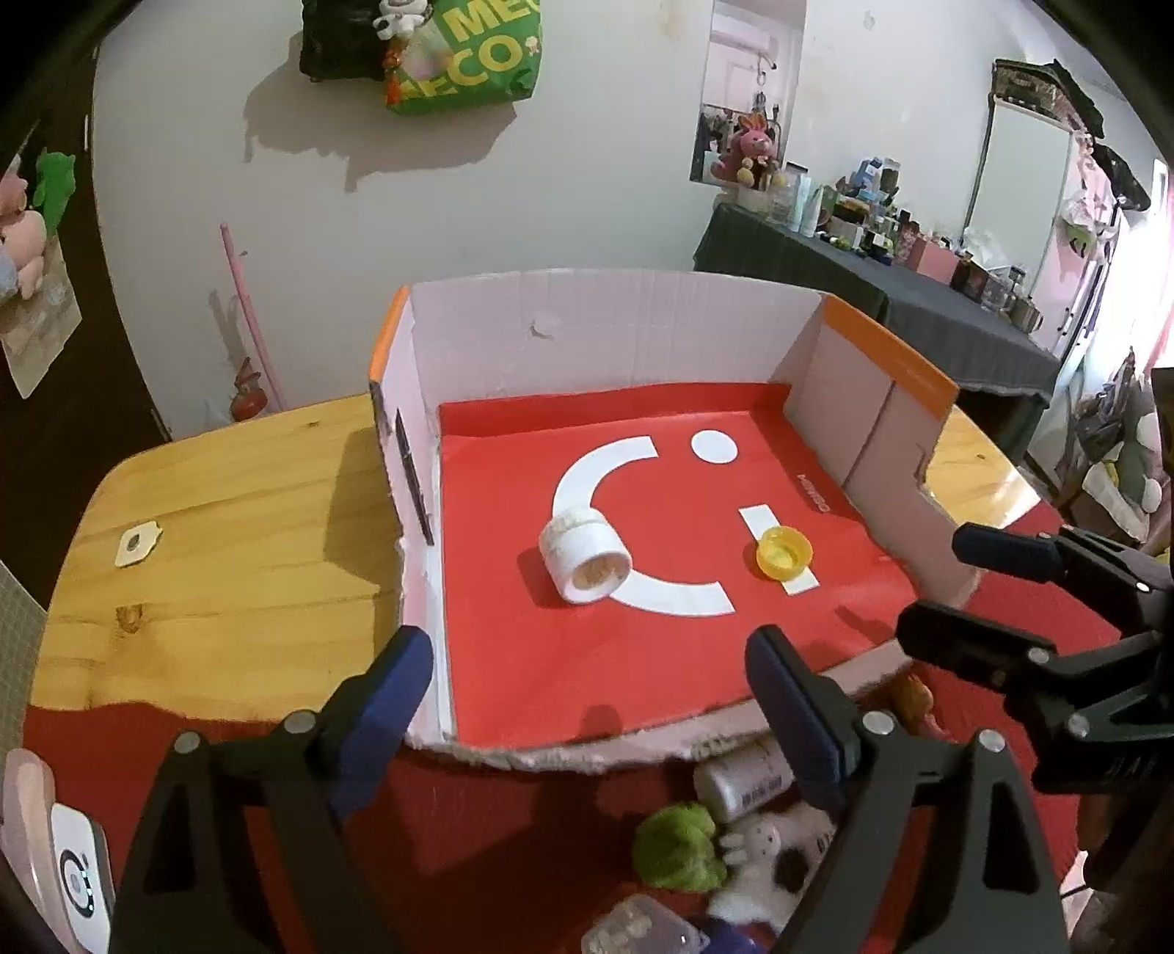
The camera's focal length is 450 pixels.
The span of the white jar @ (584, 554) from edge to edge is 3.6 cm.
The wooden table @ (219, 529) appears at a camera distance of 24.1 cm.
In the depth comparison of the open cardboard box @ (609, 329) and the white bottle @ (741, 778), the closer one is the white bottle.
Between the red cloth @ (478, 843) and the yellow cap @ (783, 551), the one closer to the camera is the red cloth.
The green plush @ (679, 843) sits 12.4 cm from the camera.
